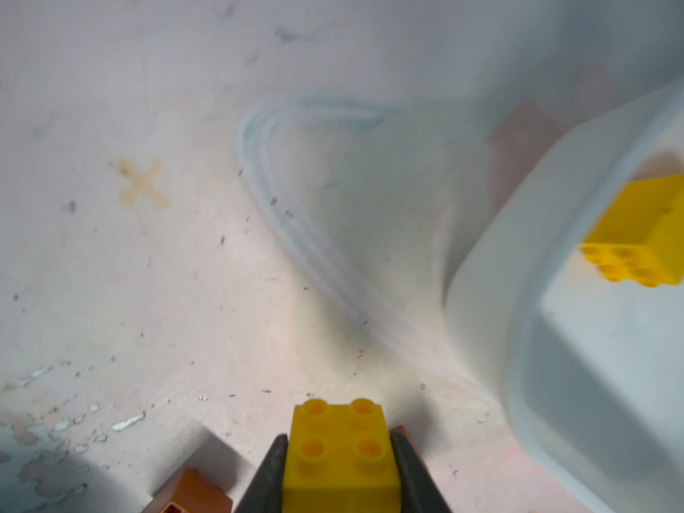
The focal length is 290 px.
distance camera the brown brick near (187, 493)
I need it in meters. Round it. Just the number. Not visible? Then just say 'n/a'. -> 0.13
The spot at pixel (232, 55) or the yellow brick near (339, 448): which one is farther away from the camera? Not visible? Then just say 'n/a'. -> spot at pixel (232, 55)
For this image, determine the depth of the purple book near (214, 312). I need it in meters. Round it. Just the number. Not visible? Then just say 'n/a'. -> n/a
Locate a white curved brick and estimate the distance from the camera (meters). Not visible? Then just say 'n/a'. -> n/a
